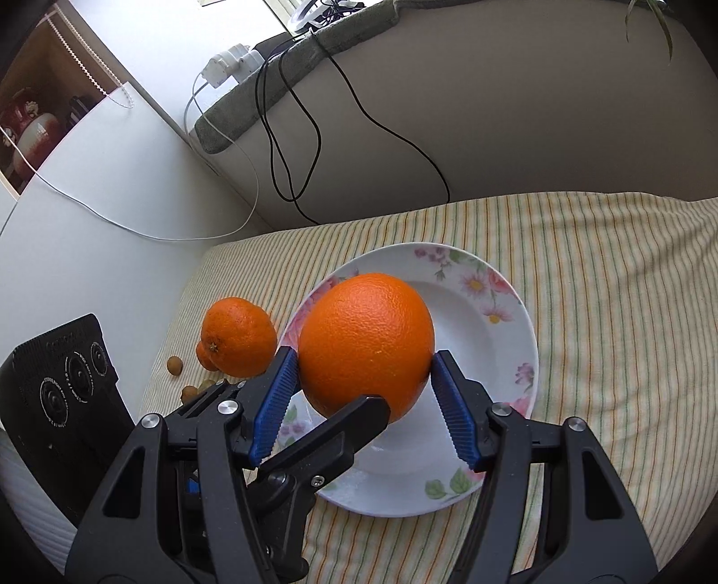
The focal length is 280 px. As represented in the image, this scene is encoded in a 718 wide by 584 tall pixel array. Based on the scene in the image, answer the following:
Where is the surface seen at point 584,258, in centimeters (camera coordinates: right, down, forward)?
(16.2, -1.8, 15.2)

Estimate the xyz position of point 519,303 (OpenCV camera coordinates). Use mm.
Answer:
(87, 11, 134)

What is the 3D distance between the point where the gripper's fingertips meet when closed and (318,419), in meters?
0.08

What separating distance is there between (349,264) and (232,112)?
1.177 feet

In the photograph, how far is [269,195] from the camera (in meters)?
0.51

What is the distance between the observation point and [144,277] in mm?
380

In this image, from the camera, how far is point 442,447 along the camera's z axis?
0.13 meters

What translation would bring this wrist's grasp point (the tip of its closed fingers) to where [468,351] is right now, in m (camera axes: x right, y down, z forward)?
(0.065, 0.005, 0.029)

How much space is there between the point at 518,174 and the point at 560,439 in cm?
37.5

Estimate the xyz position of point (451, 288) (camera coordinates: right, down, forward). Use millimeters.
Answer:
(59, 3, 176)

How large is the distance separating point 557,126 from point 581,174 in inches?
3.49

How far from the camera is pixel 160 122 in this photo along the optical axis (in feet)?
1.21

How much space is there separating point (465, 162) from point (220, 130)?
0.41 metres

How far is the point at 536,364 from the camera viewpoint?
113 mm

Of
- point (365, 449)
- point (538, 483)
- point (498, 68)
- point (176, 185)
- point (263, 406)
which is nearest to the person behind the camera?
point (263, 406)

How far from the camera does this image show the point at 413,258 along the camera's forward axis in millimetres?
194

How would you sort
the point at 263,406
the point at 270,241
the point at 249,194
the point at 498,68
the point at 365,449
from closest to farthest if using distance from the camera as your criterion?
the point at 263,406 → the point at 365,449 → the point at 498,68 → the point at 270,241 → the point at 249,194

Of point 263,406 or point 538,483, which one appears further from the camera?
point 538,483

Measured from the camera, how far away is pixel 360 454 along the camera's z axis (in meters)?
0.15

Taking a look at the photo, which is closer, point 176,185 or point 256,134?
point 256,134

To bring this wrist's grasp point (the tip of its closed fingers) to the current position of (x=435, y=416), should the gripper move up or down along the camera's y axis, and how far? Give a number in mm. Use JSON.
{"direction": "down", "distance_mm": 44}

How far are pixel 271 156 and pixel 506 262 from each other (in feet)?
1.23

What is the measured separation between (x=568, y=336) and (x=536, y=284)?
4.5 centimetres

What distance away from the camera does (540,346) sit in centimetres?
14.5

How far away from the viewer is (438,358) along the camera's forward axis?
10.9 centimetres

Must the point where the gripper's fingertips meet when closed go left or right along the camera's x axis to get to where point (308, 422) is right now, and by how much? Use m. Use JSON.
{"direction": "left", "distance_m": 0.037}

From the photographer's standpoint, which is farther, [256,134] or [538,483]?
[256,134]
